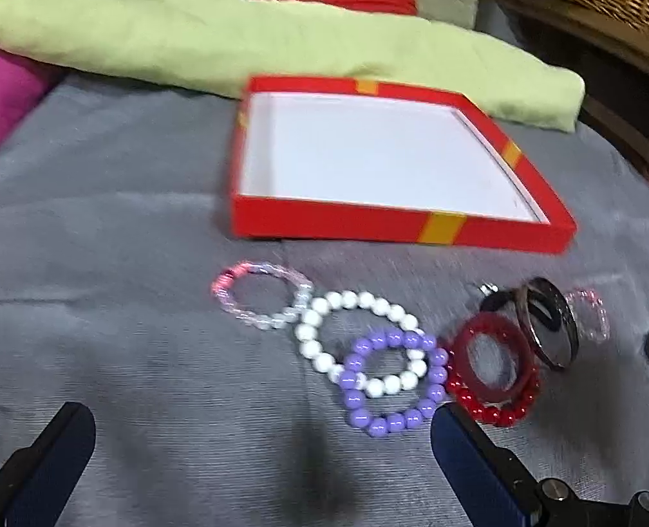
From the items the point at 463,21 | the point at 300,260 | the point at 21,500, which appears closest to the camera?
the point at 21,500

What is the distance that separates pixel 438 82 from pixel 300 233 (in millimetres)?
358

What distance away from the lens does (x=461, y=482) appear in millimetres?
88

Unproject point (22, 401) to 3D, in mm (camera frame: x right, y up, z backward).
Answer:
(-148, -68, -146)

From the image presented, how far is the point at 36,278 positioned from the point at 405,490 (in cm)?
24.3

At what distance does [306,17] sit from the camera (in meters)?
0.465

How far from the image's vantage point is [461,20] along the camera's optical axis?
2.954 ft

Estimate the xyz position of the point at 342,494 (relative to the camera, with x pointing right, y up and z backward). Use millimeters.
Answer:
(11, -97, -147)

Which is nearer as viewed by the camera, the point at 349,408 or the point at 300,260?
the point at 349,408

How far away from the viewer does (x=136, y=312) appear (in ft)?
0.641

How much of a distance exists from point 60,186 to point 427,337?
0.997 ft

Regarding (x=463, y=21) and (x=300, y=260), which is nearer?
(x=300, y=260)

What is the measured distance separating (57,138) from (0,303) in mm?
235

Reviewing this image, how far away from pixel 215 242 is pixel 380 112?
273 mm

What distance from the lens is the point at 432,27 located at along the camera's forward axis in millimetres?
521

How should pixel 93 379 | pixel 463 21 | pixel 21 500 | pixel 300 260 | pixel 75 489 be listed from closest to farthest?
1. pixel 21 500
2. pixel 75 489
3. pixel 93 379
4. pixel 300 260
5. pixel 463 21

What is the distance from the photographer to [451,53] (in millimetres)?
494

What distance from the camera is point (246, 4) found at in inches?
18.08

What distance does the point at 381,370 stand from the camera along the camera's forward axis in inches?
7.56

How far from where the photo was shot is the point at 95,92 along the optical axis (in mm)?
404

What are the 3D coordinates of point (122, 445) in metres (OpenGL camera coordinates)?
(-0.087, -0.080, -0.144)
